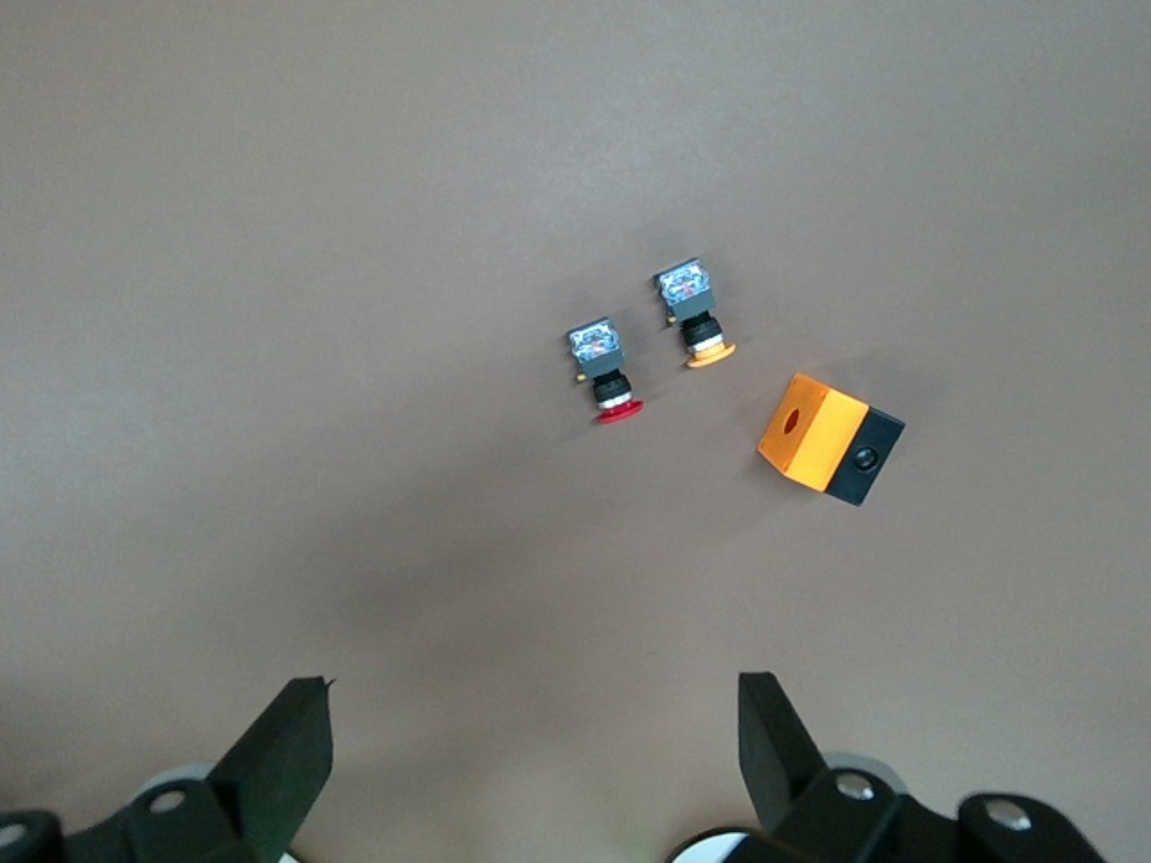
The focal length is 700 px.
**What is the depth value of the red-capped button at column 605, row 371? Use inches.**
The camera is 20.8 inches from the red-capped button at column 605, row 371.

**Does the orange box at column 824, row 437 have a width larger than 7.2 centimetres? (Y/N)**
Y

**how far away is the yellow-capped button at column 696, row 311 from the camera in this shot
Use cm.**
Close to 52.3 centimetres.

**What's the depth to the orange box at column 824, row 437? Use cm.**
50.2 centimetres from the camera.

